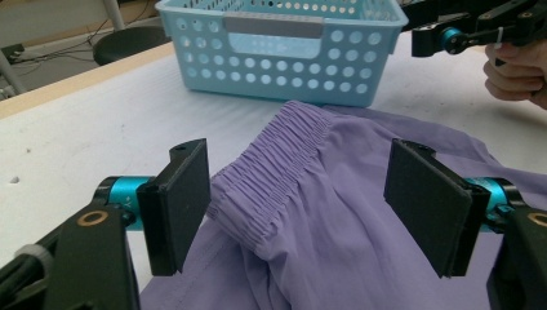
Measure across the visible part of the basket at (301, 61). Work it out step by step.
Real size ≈ 19.8 cm
Edges: (176, 53), (388, 53)
Size in the image = 388 − 176 = 212 px
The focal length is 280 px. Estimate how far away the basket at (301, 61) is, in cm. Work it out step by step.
Distance from the camera = focal length × real size / size in the image = 280 × 19.8 / 212 = 26.2 cm
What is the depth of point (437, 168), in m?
0.08
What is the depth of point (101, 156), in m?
0.22
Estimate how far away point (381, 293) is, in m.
0.15
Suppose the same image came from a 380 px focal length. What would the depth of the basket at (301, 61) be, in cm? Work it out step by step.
Distance from the camera = focal length × real size / size in the image = 380 × 19.8 / 212 = 35.5 cm
